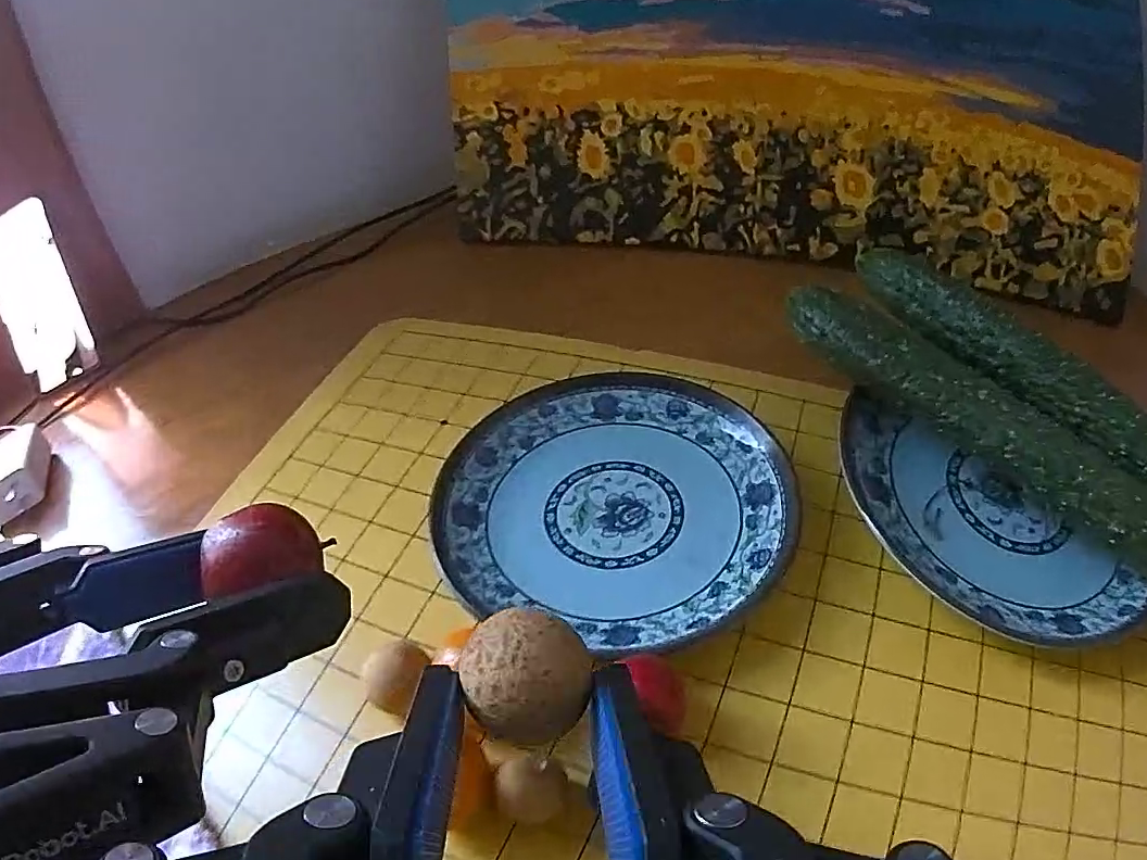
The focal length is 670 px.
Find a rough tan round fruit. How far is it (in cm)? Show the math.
Pixel: (525, 668)
Edges: (489, 618), (563, 733)
Size in the image = sqrt((563 - 489)^2 + (733 - 618)^2) = 137 px
True size ≈ 2.4 cm
Depth = focal length * true size / size in the image = 670 * 2.4 / 137 = 11.7 cm
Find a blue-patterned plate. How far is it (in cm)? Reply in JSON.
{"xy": [633, 506], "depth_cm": 27.1}
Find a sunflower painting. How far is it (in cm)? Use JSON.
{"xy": [778, 21], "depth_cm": 31.2}
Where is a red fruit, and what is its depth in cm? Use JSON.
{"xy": [259, 545], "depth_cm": 14.7}
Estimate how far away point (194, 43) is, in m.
0.37
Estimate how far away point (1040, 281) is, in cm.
33.0
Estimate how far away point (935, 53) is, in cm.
28.4
